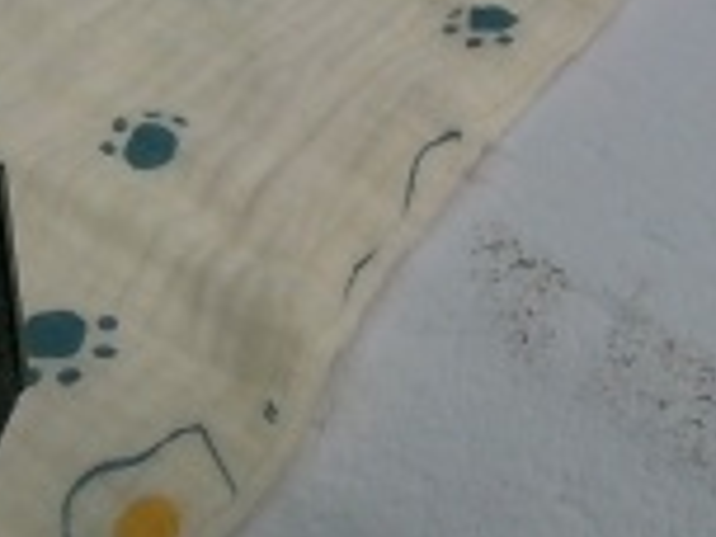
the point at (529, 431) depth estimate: 16.4 centimeters.
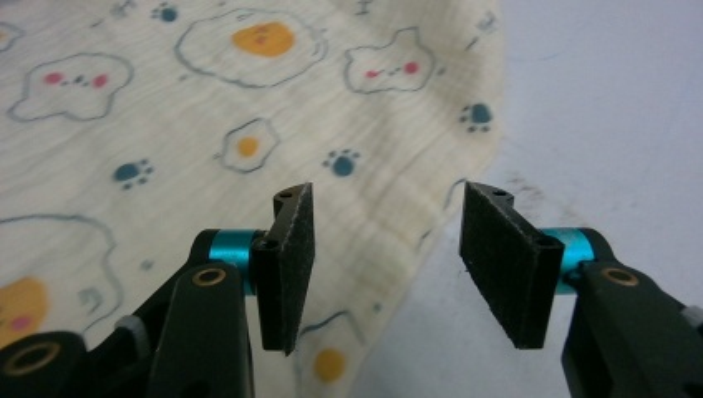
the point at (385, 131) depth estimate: 17.8 centimeters.
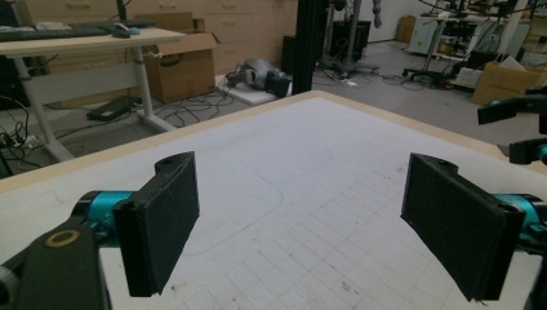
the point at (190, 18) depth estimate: 252.8 centimeters.
